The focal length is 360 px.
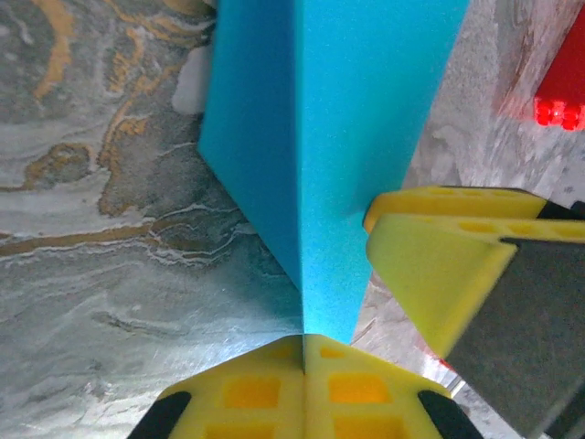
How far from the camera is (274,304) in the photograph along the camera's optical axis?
0.384ft

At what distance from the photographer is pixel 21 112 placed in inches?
2.02

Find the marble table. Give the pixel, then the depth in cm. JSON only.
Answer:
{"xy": [110, 229], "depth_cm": 6.8}

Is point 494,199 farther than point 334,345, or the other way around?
point 494,199

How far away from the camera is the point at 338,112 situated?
0.10m

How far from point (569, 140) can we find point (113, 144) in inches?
20.96

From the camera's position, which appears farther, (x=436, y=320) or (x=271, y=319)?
(x=271, y=319)

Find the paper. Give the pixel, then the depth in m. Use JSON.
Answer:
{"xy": [366, 110], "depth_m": 0.105}

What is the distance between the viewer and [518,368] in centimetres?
8.4

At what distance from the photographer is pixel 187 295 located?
8.8 centimetres

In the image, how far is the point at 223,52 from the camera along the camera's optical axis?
6.6 cm

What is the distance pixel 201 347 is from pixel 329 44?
8.5 centimetres

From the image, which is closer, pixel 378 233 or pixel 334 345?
pixel 334 345

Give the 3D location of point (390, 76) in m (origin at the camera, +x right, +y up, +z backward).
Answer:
(0.028, 0.043, -0.108)

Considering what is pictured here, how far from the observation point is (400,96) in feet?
0.38

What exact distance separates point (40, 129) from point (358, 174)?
0.279 feet

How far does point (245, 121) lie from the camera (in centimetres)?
6.9

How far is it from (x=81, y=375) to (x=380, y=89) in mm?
106

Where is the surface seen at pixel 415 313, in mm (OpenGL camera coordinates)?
(32, -25, -97)
